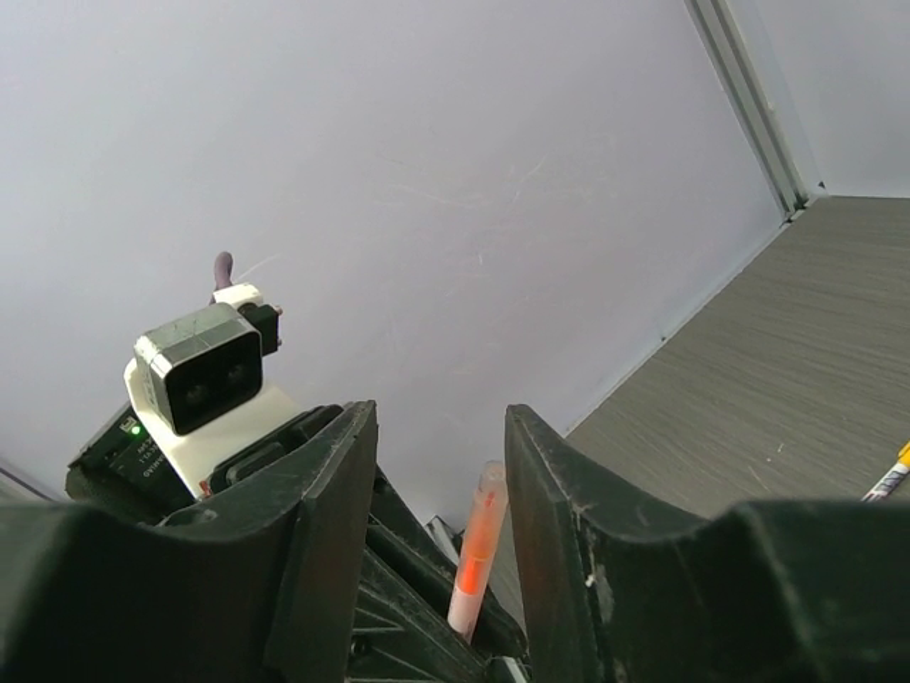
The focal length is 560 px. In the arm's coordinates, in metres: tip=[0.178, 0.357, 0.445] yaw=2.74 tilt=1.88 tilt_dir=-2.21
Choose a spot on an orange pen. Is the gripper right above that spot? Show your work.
Orange pen: at (491, 497)
Where the gripper would land: below the picture
Gap right in the picture ≈ 0.000 m
Gap up in the picture ≈ -0.012 m, after correcting for the viewing angle (in raw pixels, the point is above the landing spot)
Picture right, in the arm's axes = (cos(yaw), sin(yaw)) = (cos(2.74), sin(2.74)) = (-0.920, 0.391)
Picture up, in the arm's axes = (-sin(yaw), cos(yaw)) = (-0.391, -0.920)
Move = gap right * picture right + gap up * picture up = 0.000 * (-0.920, 0.391) + (-0.012) * (-0.391, -0.920) = (0.005, 0.011) m
Goal = tip + move = (0.178, 0.357) + (0.005, 0.011) = (0.183, 0.368) m
Length of the move = sqrt(0.005^2 + 0.011^2) = 0.012 m
Lined up (within 0.02 m)? 0.012 < 0.02, so yes
